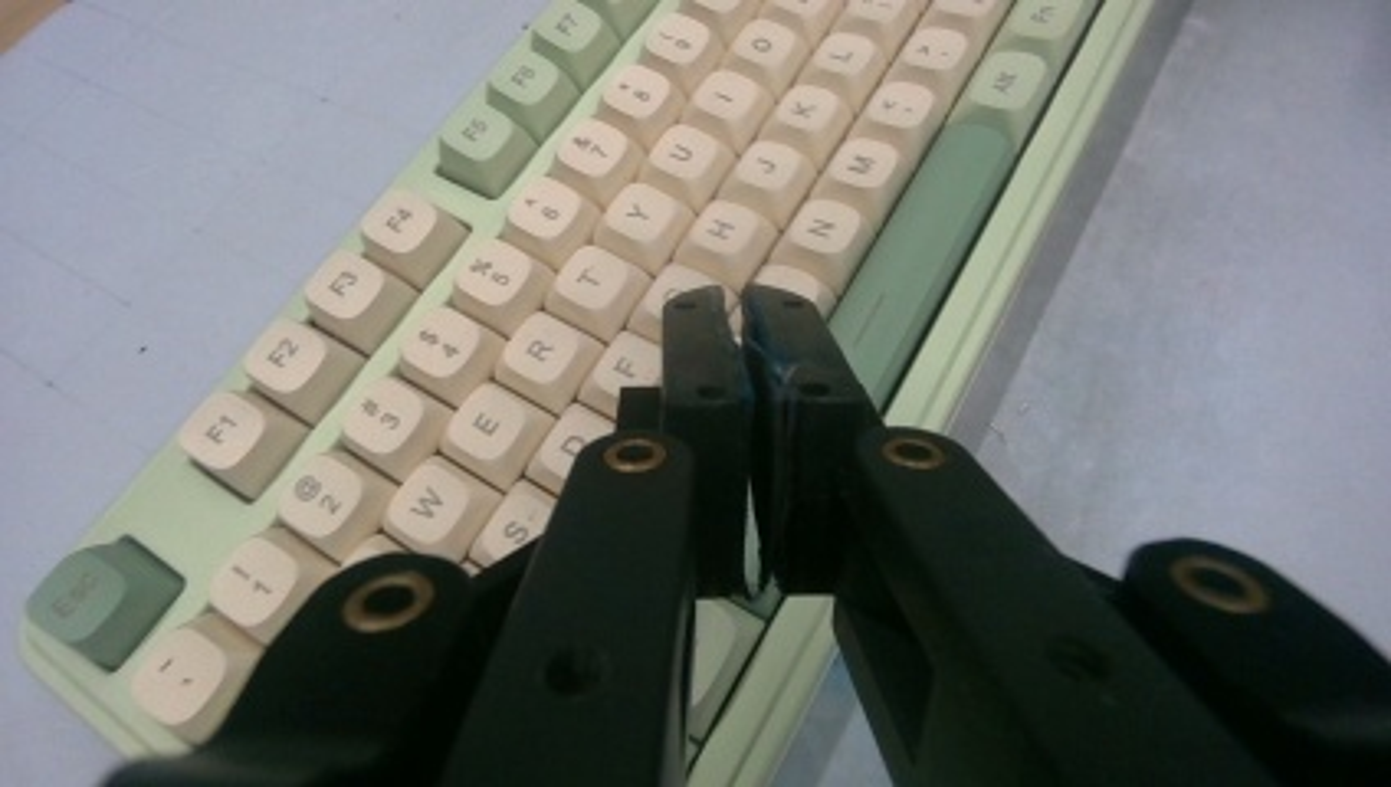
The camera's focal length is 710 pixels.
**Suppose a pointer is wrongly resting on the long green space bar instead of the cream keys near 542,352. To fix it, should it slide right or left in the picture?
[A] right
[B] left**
B

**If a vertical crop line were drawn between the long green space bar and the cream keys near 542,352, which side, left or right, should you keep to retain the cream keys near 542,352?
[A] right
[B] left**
B

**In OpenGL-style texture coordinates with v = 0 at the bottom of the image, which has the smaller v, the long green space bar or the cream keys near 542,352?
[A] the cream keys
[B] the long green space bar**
A

